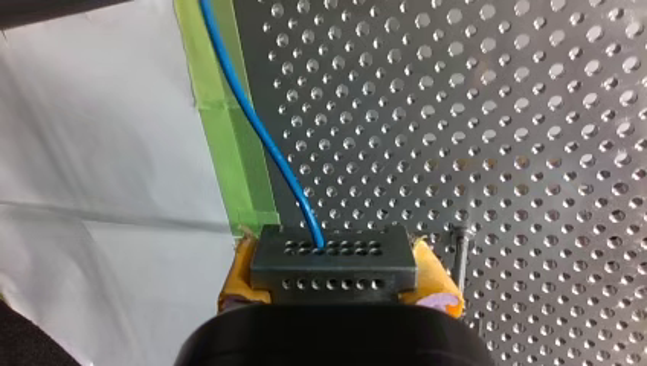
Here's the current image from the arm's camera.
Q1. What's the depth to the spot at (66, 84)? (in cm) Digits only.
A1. 41.9

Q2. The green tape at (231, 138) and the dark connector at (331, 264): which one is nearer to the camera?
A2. dark connector

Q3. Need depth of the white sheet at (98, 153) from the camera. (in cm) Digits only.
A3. 44.4

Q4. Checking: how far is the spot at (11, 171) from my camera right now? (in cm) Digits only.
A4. 50.4

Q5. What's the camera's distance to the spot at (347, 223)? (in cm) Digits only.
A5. 38.0

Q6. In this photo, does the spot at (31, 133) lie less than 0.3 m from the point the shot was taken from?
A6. no

